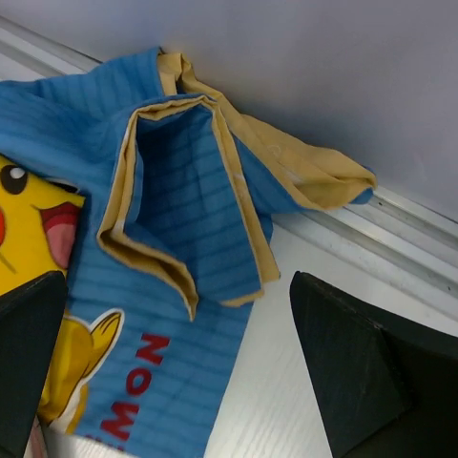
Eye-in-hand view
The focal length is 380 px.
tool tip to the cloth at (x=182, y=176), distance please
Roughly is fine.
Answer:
11 cm
